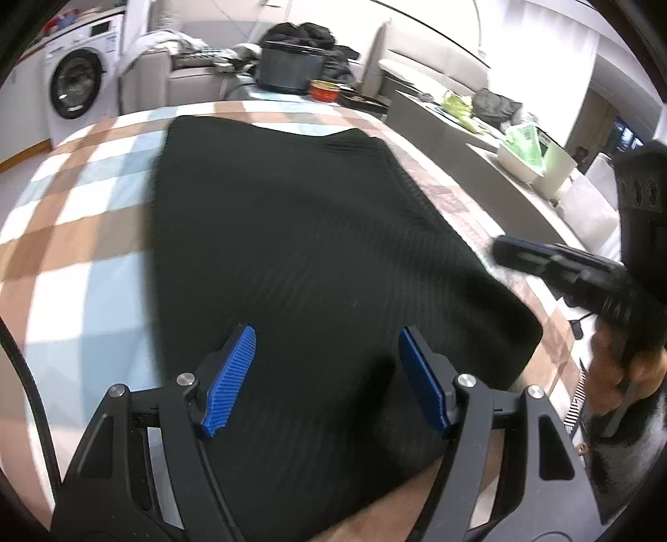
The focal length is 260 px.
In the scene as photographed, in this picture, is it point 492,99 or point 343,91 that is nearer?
point 343,91

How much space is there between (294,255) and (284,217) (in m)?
0.042

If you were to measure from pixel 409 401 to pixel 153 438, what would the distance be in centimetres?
15.1

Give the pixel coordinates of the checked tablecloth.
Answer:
[83, 217]

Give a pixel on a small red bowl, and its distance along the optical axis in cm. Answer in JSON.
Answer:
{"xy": [324, 90], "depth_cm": 90.2}

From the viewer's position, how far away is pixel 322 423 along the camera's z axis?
0.381 ft

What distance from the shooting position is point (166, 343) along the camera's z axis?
125 mm

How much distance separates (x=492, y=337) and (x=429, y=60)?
3.484m

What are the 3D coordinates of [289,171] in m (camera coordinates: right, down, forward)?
(-0.039, -0.098, 0.256)

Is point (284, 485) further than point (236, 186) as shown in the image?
No

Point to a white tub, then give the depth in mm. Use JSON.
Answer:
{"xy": [523, 164], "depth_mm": 441}

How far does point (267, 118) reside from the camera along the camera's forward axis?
0.440 m

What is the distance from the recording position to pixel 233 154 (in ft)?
0.814

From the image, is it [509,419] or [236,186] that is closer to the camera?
[509,419]

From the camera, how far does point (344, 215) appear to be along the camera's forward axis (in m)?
0.226

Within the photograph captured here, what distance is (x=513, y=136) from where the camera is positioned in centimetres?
47.7

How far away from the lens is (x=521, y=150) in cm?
45.8

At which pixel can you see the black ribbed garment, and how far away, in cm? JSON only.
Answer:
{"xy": [299, 250], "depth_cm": 18.9}

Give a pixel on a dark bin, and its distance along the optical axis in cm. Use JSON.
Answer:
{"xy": [291, 69], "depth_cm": 84.4}

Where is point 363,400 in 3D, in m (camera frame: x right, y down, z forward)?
(0.020, 0.074, 0.127)

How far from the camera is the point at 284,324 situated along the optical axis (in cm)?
14.9

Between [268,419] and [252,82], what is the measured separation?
140.8 cm
